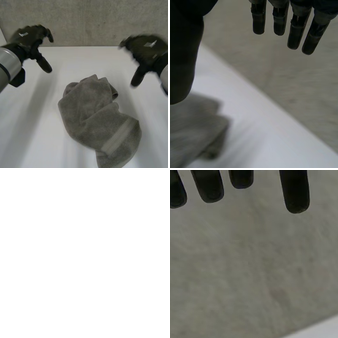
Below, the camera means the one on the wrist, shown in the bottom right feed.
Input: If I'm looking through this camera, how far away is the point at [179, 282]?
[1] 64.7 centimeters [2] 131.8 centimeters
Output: [1] 64.7 centimeters
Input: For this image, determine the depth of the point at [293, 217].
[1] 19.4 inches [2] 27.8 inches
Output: [2] 27.8 inches
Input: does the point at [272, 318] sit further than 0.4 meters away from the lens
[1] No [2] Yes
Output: [2] Yes
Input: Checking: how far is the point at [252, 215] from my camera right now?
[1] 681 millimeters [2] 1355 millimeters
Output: [1] 681 millimeters
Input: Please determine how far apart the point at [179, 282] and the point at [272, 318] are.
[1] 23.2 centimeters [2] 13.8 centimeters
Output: [1] 23.2 centimeters
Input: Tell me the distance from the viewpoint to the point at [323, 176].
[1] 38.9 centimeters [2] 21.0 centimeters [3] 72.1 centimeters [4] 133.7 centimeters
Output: [3] 72.1 centimeters
